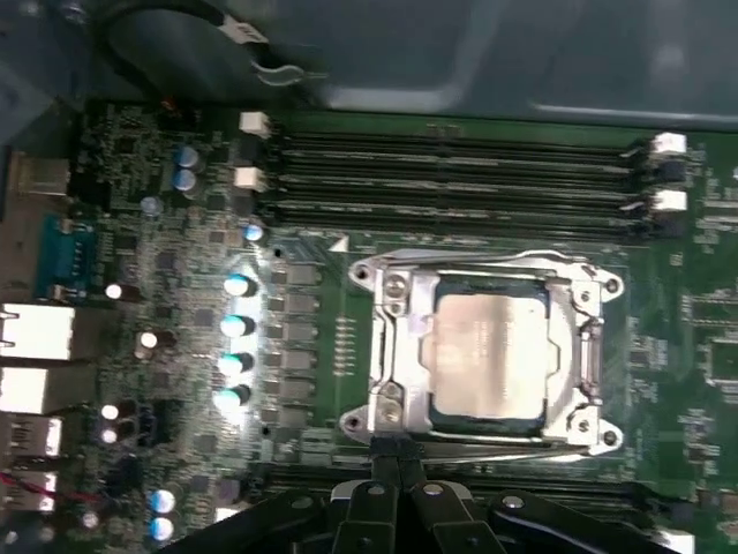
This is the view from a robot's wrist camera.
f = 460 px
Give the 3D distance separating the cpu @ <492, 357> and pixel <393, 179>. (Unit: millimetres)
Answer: Around 76 millimetres.
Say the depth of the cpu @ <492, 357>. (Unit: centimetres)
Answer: About 16.4 centimetres from the camera.
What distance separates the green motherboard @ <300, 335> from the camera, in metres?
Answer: It's about 0.165 metres away.
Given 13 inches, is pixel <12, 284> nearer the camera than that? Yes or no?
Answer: Yes.
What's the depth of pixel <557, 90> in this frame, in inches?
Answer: 6.3 inches or so.
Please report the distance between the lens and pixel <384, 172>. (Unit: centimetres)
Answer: 17.5 centimetres from the camera.
